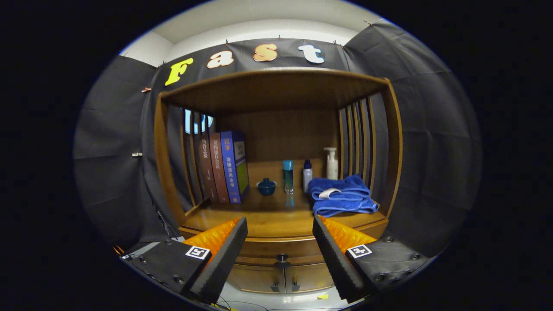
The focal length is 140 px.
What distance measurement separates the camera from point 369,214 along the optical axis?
29.5cm

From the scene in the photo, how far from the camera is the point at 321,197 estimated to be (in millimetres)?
337

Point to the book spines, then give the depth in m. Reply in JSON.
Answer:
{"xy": [227, 166], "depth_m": 0.427}

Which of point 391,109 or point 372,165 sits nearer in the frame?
point 391,109

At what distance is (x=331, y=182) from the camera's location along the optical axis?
397 mm

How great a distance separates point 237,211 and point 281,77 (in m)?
0.414

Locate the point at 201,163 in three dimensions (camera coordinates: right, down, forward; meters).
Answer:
(-0.257, 0.006, 0.419)

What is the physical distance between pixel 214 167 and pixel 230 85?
0.961ft

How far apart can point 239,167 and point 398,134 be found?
47.7 cm

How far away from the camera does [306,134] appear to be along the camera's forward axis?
58.0cm

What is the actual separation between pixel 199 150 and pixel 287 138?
0.348 m

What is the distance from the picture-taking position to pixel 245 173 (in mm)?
562

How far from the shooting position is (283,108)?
1.726 feet

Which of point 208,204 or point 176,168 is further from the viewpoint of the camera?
point 176,168

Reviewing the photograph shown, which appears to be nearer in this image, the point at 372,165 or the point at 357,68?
the point at 372,165

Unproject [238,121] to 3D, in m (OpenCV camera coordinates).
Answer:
(-0.176, -0.197, 0.570)

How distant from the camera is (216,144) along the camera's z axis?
41.2 cm

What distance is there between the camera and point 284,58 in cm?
77.5
